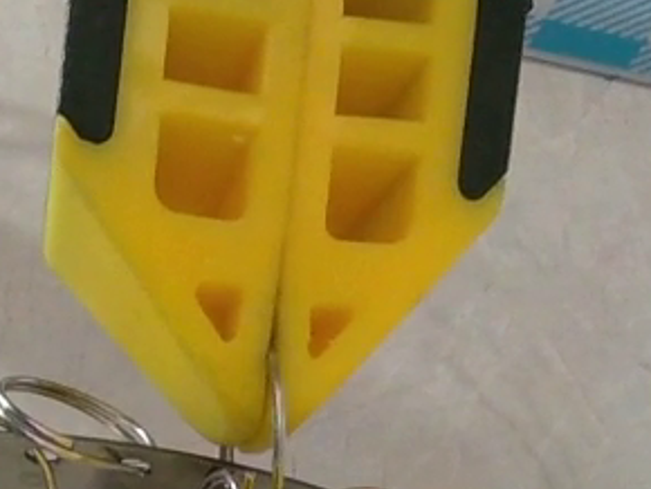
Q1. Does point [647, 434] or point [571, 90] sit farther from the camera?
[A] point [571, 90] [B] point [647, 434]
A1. A

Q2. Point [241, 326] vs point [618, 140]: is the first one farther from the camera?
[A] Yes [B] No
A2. B

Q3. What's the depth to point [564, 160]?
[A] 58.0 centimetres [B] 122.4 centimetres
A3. A

